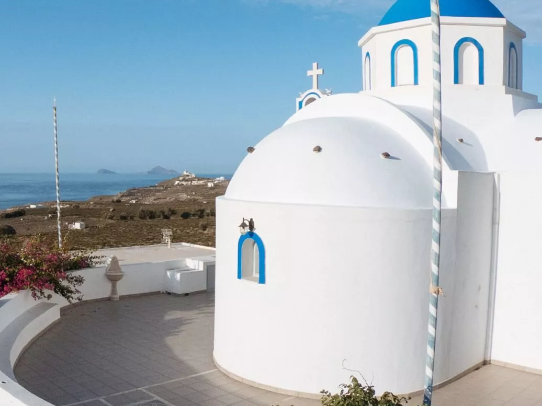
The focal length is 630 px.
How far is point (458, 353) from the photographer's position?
961 centimetres

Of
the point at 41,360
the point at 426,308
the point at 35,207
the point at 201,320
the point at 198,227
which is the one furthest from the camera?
the point at 35,207

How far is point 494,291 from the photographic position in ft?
33.5

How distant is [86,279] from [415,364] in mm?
8492

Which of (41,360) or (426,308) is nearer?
(426,308)

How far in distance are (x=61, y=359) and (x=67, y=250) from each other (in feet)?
15.6

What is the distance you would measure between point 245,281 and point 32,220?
114 ft

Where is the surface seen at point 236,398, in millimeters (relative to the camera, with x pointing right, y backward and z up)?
(-473, -8936, -2678)

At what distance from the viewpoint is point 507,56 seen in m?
12.0

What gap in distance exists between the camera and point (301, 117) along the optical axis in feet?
38.0

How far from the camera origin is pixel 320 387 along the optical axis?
8751 millimetres

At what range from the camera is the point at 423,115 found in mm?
10577

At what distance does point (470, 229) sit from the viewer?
9649 mm

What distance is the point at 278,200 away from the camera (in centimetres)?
904

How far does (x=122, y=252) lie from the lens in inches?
828

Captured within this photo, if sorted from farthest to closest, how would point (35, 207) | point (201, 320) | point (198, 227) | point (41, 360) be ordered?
point (35, 207), point (198, 227), point (201, 320), point (41, 360)

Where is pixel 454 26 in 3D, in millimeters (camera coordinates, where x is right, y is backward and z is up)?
(3483, -11512, 3346)

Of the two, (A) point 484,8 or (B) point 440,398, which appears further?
(A) point 484,8

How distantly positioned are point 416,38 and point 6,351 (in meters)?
8.72

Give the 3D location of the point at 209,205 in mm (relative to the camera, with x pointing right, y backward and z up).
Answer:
(-4560, -47022, -87)

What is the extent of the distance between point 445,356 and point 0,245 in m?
8.31

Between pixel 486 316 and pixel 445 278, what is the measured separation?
156 centimetres

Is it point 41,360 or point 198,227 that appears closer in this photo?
point 41,360
